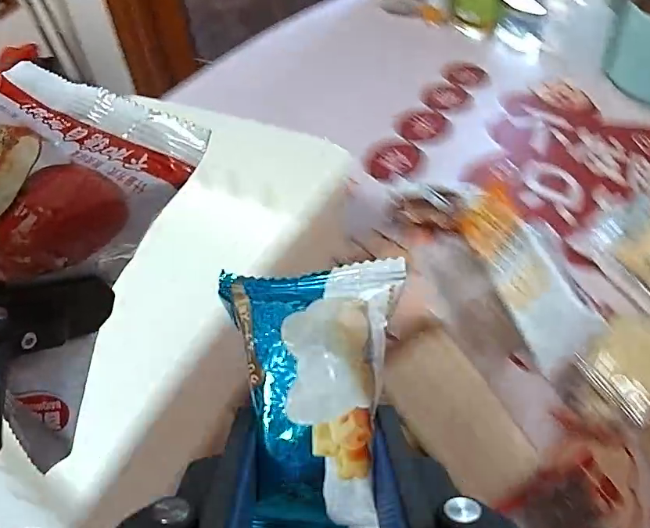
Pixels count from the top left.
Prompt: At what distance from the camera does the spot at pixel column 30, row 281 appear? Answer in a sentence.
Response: The camera sees the spot at pixel column 30, row 281 at a depth of 12.4 cm.

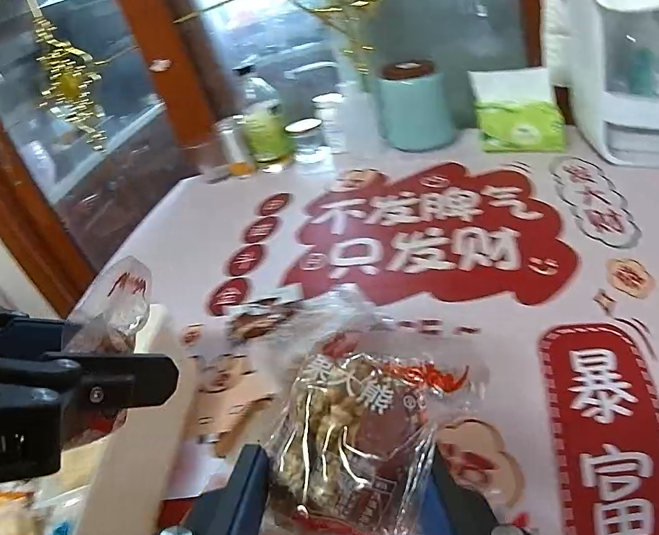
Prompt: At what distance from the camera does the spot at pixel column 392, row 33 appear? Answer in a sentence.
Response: The camera sees the spot at pixel column 392, row 33 at a depth of 64.8 cm.

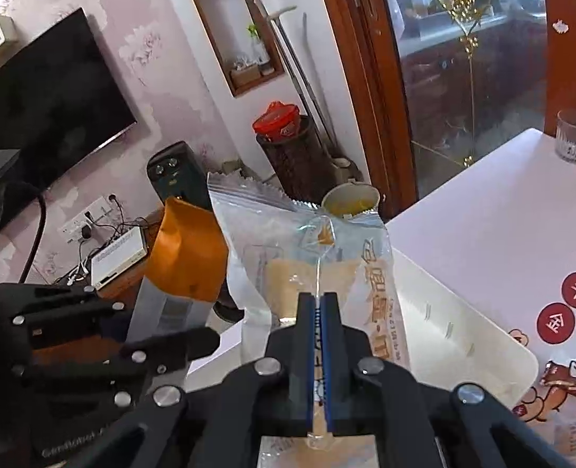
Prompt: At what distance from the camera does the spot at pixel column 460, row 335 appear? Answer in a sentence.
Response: The camera sees the spot at pixel column 460, row 335 at a depth of 32.1 cm.

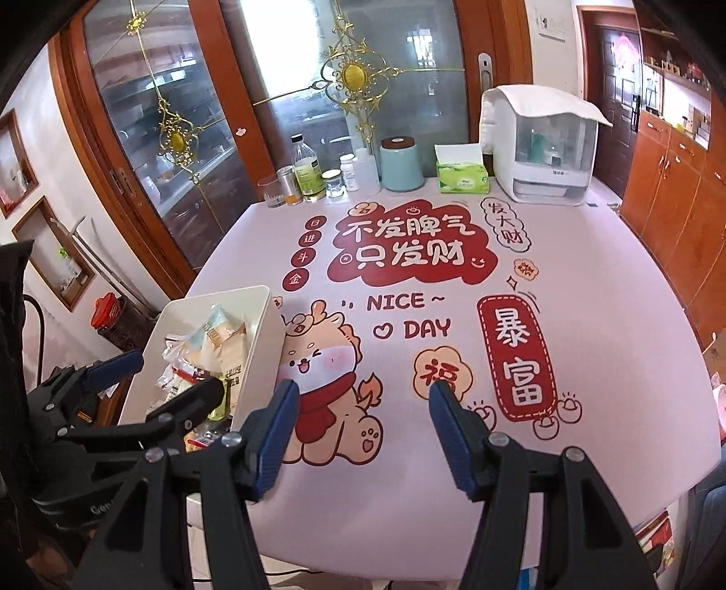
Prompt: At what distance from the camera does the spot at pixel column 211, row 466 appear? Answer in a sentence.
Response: The camera sees the spot at pixel column 211, row 466 at a depth of 6.3 cm.

